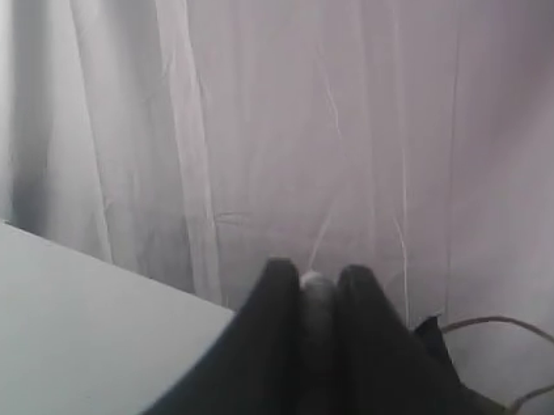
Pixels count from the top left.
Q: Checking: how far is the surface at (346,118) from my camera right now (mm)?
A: ~772 mm
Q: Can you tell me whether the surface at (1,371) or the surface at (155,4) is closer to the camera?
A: the surface at (1,371)
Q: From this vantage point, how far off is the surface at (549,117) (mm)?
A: ~612 mm
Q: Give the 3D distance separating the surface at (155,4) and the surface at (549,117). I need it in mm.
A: ~562 mm
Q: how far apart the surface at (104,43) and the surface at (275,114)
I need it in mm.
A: ~343 mm
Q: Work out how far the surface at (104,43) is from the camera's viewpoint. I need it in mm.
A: ~1011 mm
